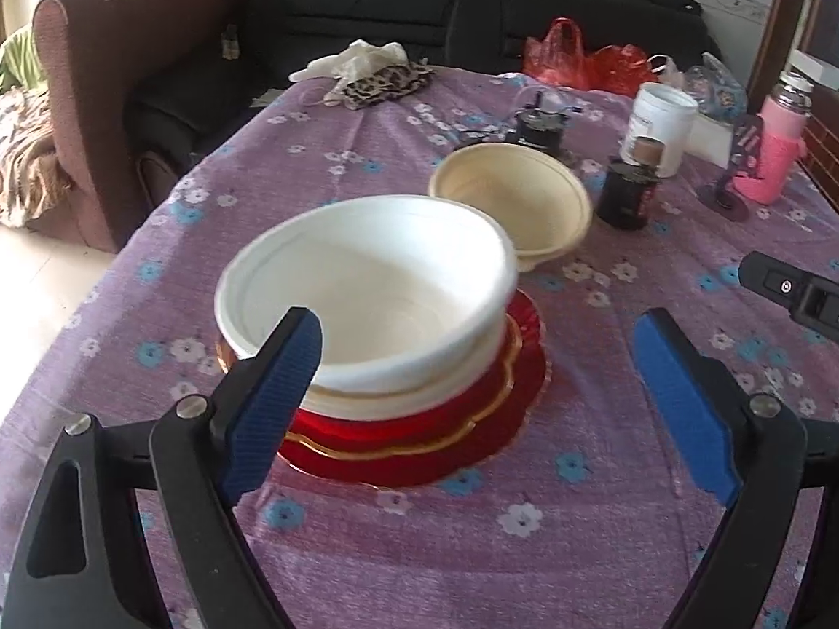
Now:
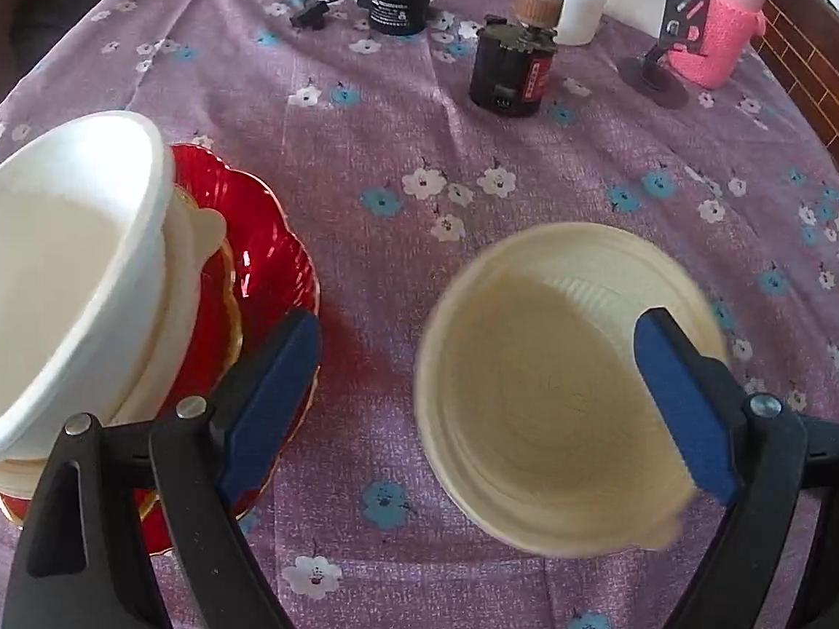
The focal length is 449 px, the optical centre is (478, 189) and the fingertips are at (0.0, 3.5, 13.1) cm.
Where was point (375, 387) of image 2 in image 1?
[562, 391]
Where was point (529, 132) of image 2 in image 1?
[641, 240]
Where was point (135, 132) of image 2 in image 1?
[473, 219]
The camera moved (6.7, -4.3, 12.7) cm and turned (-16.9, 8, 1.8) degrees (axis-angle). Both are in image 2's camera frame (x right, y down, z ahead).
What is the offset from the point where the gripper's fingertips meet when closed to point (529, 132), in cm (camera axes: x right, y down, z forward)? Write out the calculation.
Match in image 1: (641, 240)
Lens distortion: too large to triangulate
Depth ~ 33.2 cm
Right of the camera ~ 3.9 cm
Down from the camera ~ -4.3 cm
Offset = (right, down, depth) - fingertips = (3.9, -4.3, 33.2) - (0.0, 3.5, 13.1) = (3.9, -7.8, 20.1) cm
Would closing now pinch that exact spot? no
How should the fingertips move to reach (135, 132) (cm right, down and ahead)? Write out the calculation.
Match in image 1: (473, 219)
Lens distortion: too large to triangulate
Depth ~ 11.4 cm
Right of the camera ~ -11.2 cm
Down from the camera ~ -1.9 cm
Offset = (right, down, depth) - fingertips = (-11.2, -1.9, 11.4) - (0.0, 3.5, 13.1) = (-11.2, -5.4, -1.7) cm
Would closing now pinch that exact spot? no
